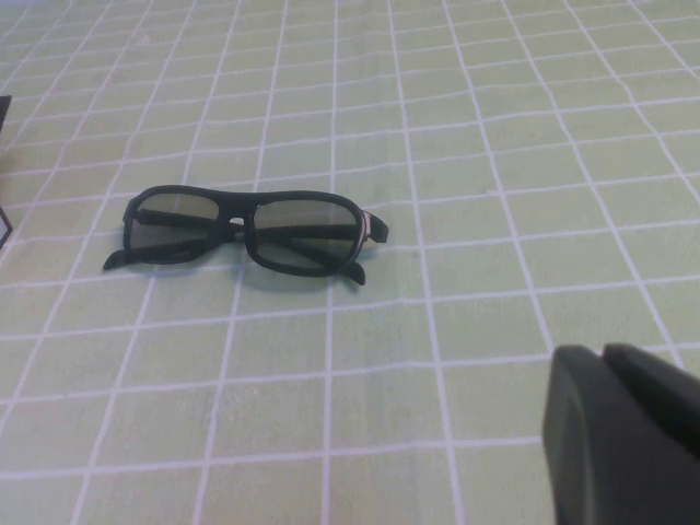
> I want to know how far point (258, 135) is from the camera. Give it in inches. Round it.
18 inches or so.
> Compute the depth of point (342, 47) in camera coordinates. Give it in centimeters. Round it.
Estimated at 56 centimeters.
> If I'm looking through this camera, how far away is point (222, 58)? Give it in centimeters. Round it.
About 56 centimeters.
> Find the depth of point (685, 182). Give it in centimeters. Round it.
About 38 centimeters from the camera.
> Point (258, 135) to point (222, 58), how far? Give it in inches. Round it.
~5 inches
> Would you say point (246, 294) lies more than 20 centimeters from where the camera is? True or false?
true
